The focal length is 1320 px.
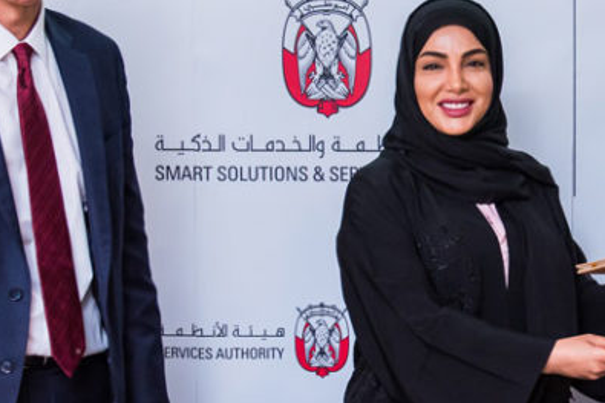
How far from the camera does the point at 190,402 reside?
3.49m

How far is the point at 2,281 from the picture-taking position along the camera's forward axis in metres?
2.42

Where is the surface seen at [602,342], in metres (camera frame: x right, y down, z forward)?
(0.56, 0.26, 2.43)

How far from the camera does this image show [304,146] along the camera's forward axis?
3.42 meters

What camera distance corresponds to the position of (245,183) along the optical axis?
3.45 m

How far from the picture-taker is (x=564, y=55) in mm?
3301

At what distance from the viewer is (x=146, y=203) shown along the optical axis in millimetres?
3487

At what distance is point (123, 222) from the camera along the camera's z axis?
268 cm

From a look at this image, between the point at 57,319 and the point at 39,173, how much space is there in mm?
266

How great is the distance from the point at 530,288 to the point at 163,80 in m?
1.28

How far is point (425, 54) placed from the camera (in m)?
2.67

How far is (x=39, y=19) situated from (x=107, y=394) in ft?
2.39

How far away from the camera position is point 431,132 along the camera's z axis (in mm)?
2645

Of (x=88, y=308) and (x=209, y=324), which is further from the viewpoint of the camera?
(x=209, y=324)

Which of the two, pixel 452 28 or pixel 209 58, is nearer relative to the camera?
pixel 452 28

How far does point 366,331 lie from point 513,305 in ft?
0.98

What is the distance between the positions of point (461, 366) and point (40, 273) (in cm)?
79

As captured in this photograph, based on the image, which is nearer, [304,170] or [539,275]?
[539,275]

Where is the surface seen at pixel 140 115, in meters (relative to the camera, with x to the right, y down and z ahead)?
(-0.41, -0.22, 3.47)

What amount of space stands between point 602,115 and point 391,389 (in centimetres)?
108

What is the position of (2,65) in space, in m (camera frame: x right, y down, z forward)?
(-0.55, -0.25, 2.53)
